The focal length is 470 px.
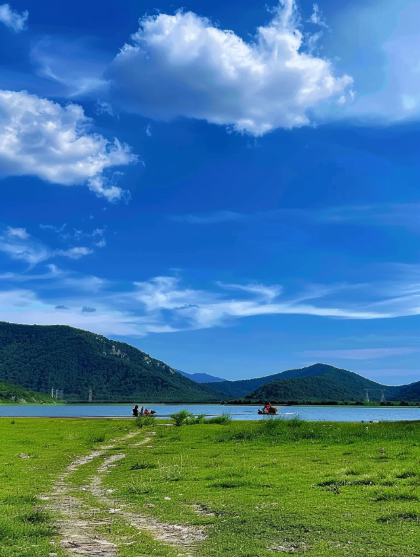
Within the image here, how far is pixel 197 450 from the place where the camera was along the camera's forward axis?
2673 cm

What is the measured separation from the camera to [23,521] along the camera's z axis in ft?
38.0

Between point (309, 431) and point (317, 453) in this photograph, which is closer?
point (317, 453)

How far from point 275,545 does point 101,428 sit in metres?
38.9

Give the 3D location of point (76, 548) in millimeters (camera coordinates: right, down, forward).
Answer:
(-2774, 5616, 9664)

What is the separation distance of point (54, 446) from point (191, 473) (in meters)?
15.3

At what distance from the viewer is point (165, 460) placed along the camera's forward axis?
22781 millimetres

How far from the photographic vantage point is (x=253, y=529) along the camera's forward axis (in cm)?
1060

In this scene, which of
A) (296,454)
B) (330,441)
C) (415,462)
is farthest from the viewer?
(330,441)

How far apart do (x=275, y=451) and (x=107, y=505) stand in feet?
43.2

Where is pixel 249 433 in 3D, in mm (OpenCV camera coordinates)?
(2709, 10791, 32281)

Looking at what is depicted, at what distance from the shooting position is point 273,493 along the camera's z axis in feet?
46.5

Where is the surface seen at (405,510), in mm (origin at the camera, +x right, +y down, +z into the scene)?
(4789, 5680, 11375)

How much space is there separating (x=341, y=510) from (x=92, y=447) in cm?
2256

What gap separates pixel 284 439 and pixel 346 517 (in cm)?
1918

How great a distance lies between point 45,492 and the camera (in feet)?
52.1

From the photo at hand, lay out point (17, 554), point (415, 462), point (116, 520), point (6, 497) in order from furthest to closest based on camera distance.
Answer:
1. point (415, 462)
2. point (6, 497)
3. point (116, 520)
4. point (17, 554)

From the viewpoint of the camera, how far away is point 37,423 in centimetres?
5056

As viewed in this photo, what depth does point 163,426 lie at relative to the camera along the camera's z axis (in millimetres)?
47125

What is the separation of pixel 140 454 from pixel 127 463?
137 inches

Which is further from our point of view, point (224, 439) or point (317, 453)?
point (224, 439)

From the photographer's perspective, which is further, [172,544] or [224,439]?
[224,439]

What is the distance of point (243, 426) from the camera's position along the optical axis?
4231 centimetres
